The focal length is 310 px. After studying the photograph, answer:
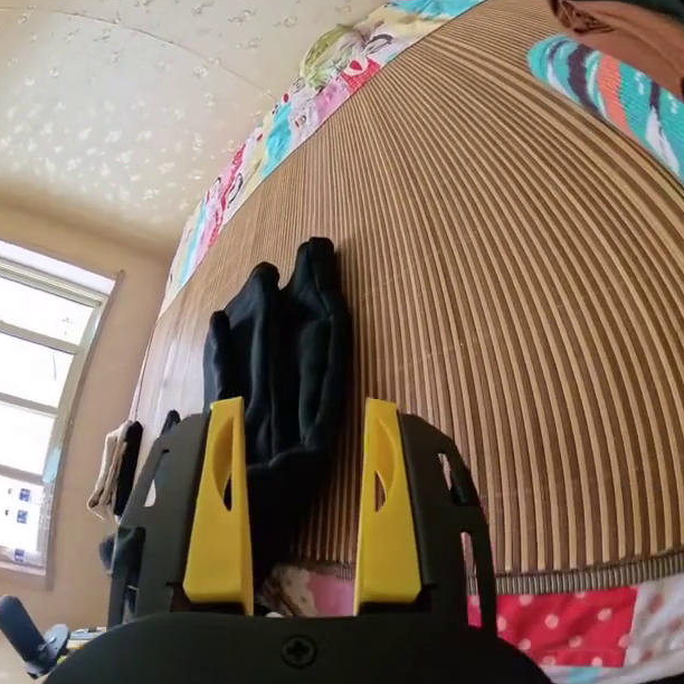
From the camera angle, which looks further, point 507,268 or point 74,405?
point 74,405

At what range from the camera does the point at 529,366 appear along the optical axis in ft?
0.576

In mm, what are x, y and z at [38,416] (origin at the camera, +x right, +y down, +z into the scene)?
(-1769, 335, 1239)

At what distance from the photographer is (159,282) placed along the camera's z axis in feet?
6.315

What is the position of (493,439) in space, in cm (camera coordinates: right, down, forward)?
(9.4, 5.5, 17.3)

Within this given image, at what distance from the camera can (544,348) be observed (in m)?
0.174

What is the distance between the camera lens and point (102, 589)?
1.022 m

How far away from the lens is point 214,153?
1.417 meters

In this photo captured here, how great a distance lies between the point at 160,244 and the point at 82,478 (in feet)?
5.184

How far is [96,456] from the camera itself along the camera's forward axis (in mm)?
1315

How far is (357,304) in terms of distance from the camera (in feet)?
1.029

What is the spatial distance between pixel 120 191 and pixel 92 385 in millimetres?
1178

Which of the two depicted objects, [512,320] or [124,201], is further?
[124,201]

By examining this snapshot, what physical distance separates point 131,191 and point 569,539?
86.54 inches

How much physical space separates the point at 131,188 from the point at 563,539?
217.9 centimetres

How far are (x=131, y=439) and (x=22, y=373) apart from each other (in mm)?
1289

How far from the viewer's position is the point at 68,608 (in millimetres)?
826

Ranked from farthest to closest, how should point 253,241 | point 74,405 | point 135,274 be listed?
point 135,274, point 74,405, point 253,241

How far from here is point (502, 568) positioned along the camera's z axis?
133 millimetres

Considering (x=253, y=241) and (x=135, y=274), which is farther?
(x=135, y=274)

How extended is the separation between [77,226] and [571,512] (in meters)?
2.589

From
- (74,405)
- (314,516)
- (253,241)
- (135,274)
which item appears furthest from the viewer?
(135,274)

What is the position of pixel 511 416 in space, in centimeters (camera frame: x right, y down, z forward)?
(10.3, 4.0, 17.1)
